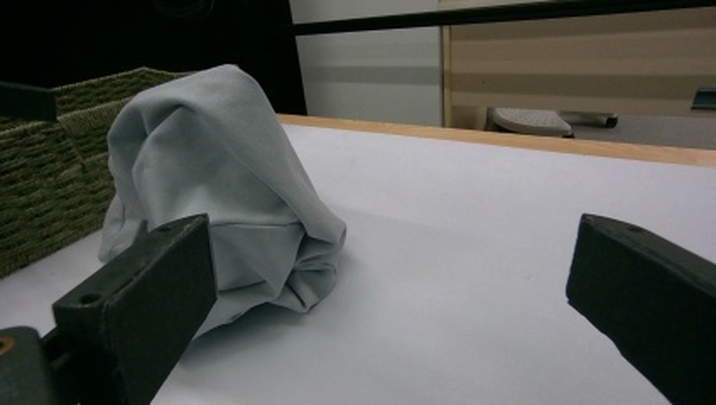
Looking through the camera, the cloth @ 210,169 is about twenty-three centimetres away.
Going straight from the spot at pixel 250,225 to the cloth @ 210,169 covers four centimetres.
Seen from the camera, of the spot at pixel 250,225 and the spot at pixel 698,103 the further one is the spot at pixel 698,103.
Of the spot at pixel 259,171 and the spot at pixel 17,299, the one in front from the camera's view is the spot at pixel 259,171.
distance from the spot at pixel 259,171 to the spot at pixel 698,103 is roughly one hundred forty-seven centimetres
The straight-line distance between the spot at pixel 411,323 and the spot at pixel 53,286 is thirty-two centimetres.
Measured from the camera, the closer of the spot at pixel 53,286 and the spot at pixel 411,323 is the spot at pixel 411,323.
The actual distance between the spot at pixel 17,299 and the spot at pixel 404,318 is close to thirty-three centimetres.
